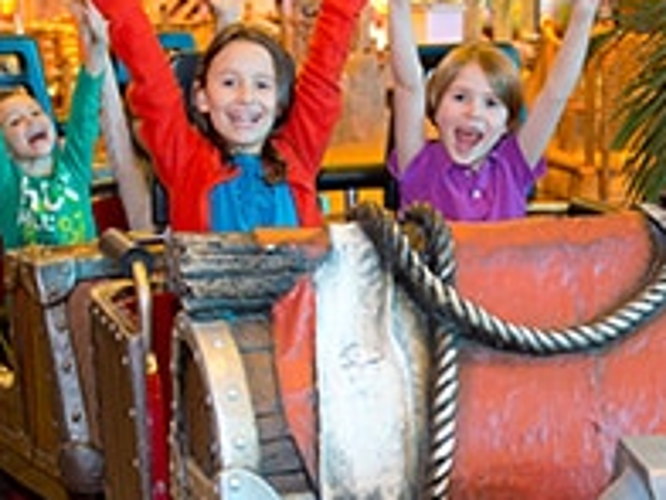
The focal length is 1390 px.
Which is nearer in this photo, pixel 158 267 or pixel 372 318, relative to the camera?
pixel 372 318

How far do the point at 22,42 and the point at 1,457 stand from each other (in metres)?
2.23

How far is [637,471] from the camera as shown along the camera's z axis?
1.69m

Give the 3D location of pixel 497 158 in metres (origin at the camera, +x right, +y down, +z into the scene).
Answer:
(0.41, -0.23, 3.49)

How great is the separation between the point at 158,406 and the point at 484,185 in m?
1.10

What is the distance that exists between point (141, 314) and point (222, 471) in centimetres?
81

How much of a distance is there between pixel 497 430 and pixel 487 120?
1316mm

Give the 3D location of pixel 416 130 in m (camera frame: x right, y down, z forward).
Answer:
(0.23, -0.33, 3.86)

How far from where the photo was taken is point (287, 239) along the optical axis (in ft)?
7.19

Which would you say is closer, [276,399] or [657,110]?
[276,399]

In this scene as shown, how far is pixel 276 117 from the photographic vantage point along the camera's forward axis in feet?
10.9

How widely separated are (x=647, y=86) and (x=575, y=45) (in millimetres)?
684

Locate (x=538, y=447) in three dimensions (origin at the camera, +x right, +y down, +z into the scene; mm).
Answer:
(317, 304, 2136)

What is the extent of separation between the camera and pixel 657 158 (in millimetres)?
4171

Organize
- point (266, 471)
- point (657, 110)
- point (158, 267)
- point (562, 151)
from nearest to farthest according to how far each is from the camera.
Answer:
point (266, 471) < point (158, 267) < point (657, 110) < point (562, 151)

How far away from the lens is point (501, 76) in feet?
10.8

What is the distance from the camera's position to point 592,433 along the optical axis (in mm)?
2158

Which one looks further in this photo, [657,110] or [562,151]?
[562,151]

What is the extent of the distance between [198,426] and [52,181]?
7.00 ft

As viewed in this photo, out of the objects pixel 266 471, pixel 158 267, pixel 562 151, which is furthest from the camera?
pixel 562 151

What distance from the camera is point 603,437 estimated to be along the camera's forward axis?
2157 mm

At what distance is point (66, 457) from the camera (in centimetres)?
357

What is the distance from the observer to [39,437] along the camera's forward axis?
3799 mm
